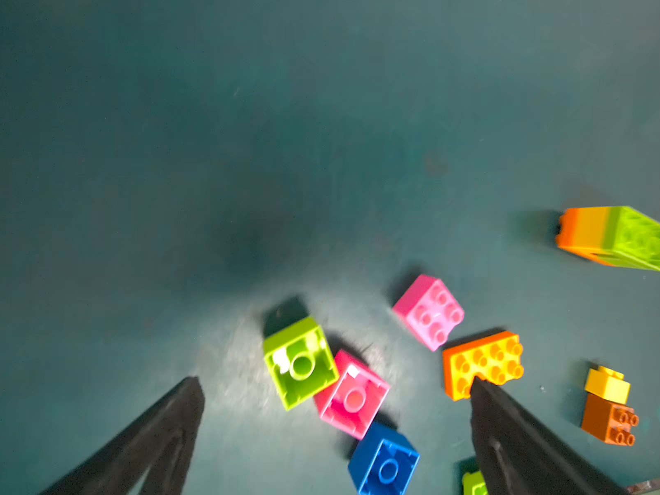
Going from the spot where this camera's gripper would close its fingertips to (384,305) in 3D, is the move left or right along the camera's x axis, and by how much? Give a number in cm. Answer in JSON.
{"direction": "right", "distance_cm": 3.2}

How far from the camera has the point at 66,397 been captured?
136 mm

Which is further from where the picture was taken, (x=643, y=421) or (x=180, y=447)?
(x=643, y=421)

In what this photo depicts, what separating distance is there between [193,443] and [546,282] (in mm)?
255

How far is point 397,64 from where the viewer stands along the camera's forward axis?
0.172 m

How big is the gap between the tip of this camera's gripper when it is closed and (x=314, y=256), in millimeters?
82

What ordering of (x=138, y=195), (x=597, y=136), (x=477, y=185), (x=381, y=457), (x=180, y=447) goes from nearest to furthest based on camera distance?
(x=180, y=447) → (x=138, y=195) → (x=381, y=457) → (x=477, y=185) → (x=597, y=136)

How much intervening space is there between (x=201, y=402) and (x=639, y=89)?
398 millimetres

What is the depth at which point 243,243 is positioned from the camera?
0.154 metres

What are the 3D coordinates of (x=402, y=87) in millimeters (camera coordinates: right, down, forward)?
(47, -96, 174)

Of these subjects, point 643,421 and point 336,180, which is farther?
point 643,421

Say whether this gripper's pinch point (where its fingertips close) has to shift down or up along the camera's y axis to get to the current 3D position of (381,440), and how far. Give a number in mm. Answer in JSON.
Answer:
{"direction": "down", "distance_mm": 55}

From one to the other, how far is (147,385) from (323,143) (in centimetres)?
15.3

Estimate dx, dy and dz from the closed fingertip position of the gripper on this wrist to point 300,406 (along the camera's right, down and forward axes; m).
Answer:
(-0.021, 0.041, 0.072)

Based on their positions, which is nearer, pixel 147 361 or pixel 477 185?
pixel 147 361

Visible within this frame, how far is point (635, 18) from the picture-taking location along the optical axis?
0.754 feet

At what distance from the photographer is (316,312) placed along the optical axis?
0.168 meters

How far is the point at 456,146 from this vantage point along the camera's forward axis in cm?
18.7

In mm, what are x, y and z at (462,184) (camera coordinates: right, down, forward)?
(93, -42, 191)

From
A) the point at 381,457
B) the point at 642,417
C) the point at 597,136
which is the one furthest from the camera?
the point at 642,417

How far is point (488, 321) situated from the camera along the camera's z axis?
205 millimetres

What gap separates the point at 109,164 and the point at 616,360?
410 mm

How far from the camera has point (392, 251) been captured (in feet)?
0.588

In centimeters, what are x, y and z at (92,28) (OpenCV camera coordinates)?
(-11.1, -9.6, 12.9)

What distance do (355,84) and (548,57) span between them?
0.166m

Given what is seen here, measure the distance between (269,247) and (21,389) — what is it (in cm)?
12.5

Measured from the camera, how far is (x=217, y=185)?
148 millimetres
